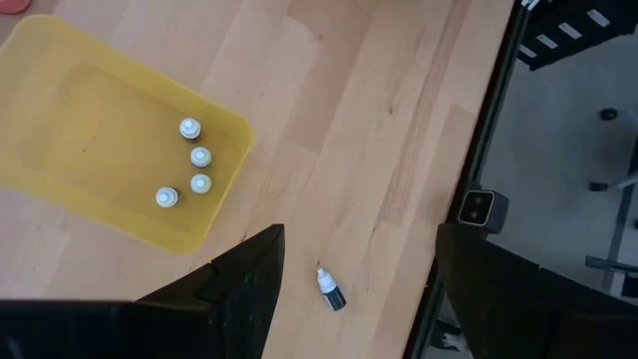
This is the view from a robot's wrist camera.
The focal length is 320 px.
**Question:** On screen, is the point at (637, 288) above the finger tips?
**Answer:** no

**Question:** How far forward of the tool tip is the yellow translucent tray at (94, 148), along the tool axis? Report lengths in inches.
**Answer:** ~7.8 in

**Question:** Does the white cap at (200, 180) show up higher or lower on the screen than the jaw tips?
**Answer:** higher

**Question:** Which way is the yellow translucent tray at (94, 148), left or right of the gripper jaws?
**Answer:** left

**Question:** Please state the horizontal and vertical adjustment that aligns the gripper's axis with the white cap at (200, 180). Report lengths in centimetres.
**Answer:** 12.1 cm to the left, 4.3 cm down

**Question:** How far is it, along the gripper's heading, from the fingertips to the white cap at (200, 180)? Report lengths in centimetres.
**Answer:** ~17.9 cm

